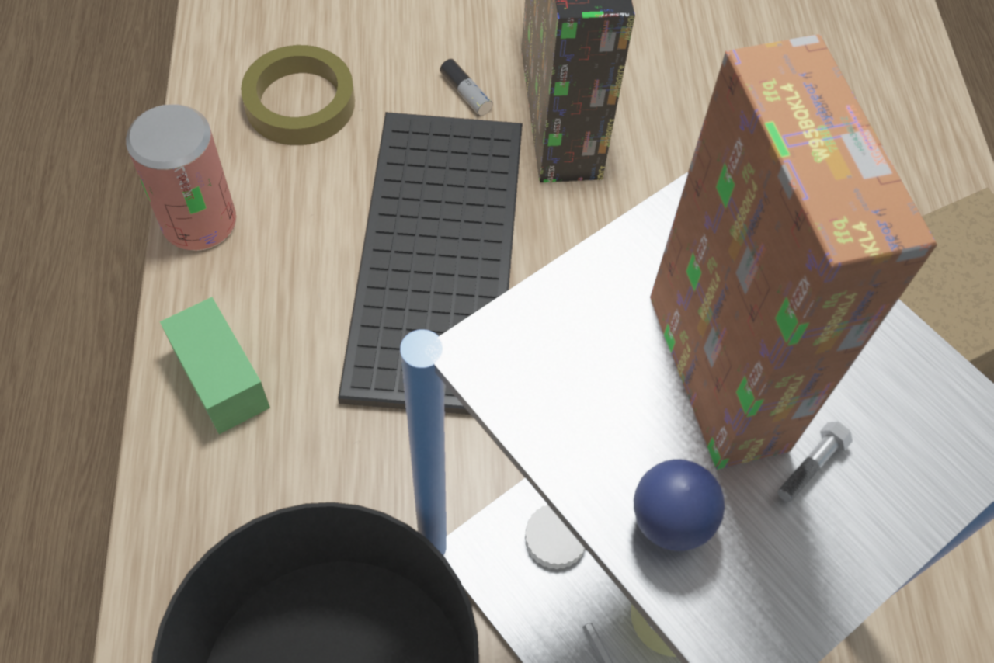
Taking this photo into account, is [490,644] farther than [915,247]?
Yes

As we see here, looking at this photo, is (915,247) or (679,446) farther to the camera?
(679,446)

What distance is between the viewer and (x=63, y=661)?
5.432 feet

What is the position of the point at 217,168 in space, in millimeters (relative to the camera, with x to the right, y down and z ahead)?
(-229, -134, 865)

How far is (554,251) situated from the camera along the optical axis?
3.073 feet

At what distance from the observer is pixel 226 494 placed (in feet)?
2.673

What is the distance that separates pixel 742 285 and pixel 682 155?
60.3 cm

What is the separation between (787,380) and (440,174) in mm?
585

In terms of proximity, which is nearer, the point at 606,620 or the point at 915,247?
the point at 915,247

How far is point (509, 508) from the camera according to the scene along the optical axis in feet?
2.648

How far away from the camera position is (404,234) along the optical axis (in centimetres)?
92.1

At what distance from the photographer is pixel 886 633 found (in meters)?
0.780

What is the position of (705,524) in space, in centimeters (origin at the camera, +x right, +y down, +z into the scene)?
(8.8, 8.2, 44.5)

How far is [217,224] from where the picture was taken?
0.903 metres

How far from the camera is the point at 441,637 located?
763mm

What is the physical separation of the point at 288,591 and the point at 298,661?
0.167ft

